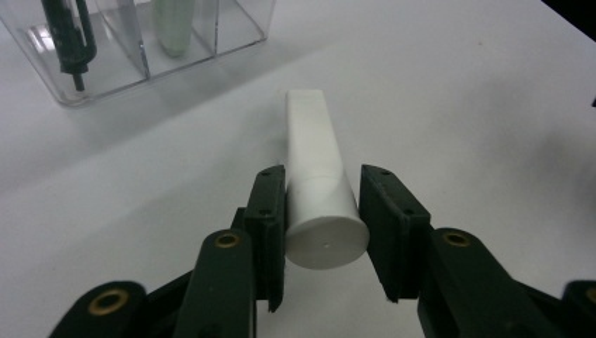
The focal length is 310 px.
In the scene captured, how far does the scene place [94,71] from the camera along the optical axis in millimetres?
161

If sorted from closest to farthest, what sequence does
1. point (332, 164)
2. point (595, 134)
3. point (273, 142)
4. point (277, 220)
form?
point (277, 220)
point (332, 164)
point (273, 142)
point (595, 134)

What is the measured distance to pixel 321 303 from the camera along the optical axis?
13.8 centimetres

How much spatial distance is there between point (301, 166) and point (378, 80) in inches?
5.80

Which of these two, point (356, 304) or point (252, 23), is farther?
point (252, 23)

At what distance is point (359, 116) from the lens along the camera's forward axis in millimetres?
196

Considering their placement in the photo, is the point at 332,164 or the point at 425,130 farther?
the point at 425,130

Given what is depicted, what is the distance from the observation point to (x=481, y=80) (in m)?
0.249

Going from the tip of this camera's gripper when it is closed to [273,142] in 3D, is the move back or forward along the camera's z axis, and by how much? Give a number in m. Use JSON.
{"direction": "forward", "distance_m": 0.057}

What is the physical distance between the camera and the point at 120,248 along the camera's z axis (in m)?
0.128

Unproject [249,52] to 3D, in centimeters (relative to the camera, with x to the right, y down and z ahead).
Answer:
(-3.1, -7.5, 19.7)

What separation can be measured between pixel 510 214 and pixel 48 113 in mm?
265

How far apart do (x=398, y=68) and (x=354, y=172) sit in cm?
10.3

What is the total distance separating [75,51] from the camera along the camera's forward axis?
0.128 meters

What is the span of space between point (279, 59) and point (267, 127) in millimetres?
55

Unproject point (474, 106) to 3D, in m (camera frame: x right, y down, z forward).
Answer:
(0.134, -0.048, 0.231)

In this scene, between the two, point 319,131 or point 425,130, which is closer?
point 319,131

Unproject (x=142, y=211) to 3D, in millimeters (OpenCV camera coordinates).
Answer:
(-70, 19, 137)

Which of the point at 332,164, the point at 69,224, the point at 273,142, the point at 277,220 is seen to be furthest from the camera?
the point at 273,142

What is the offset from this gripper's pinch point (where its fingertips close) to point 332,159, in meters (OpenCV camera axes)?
(0.002, -0.010, -0.015)

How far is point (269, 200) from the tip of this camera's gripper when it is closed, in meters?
0.040

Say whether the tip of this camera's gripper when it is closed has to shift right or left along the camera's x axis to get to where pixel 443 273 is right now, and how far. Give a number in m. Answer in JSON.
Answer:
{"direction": "right", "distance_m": 0.019}

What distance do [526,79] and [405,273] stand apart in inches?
11.09

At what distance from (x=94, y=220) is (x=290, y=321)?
0.095 meters

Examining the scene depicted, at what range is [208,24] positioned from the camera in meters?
0.163

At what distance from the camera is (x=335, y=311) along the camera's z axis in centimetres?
13.8

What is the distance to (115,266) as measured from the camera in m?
0.124
